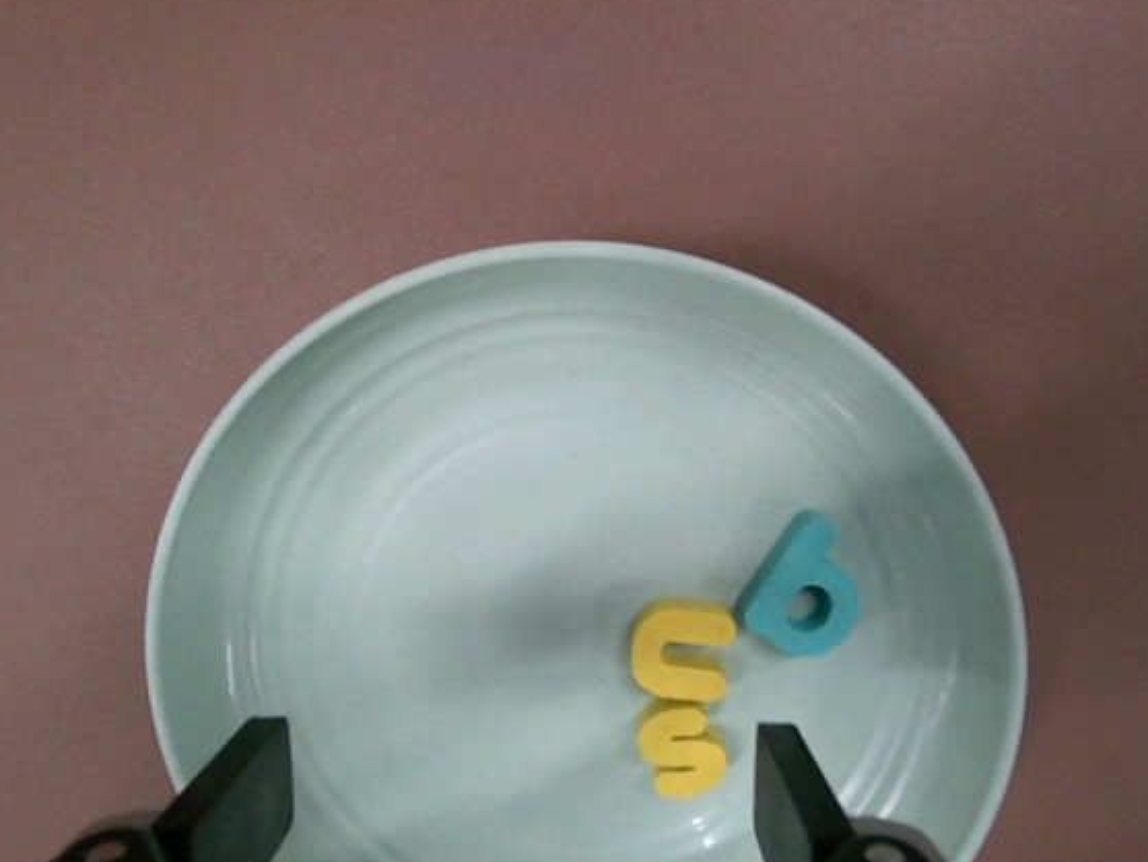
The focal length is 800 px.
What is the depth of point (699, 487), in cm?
19.2
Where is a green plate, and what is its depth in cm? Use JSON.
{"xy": [431, 551], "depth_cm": 19.9}
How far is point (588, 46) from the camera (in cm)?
17.8
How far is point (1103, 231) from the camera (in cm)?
17.7
